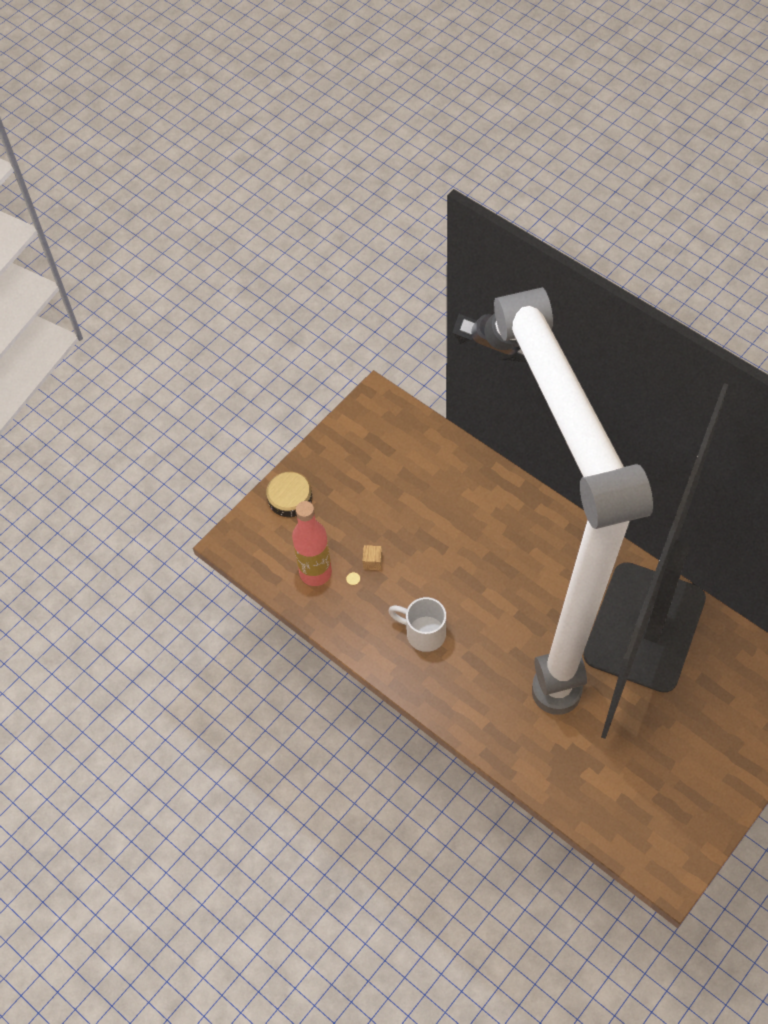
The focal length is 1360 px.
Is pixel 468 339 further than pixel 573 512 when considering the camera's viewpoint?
No

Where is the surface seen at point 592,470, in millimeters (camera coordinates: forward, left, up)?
(1698, -260, 52)

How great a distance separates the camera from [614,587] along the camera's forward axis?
245.5 cm

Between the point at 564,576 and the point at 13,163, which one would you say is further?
the point at 13,163

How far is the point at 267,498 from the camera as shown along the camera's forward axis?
255.5 centimetres

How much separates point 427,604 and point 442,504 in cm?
24.3

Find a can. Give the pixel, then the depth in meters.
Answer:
(288, 493), 2.549 meters

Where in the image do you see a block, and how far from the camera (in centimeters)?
[372, 557], 247.8 centimeters

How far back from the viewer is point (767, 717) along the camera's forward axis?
2.332m

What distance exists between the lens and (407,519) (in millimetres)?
2552

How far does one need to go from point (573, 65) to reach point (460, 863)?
2482 millimetres

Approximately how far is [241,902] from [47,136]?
239.4cm

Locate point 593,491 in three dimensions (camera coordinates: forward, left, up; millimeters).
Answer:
(1648, -253, 25)

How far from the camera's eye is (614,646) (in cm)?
239.7

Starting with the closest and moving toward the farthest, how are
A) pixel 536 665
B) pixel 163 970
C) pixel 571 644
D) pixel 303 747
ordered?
pixel 571 644 → pixel 536 665 → pixel 163 970 → pixel 303 747

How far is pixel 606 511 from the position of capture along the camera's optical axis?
1.649 m

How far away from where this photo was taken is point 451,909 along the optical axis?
290.9 centimetres

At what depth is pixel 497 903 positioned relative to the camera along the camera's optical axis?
2.911m

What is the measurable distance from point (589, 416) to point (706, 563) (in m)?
1.214
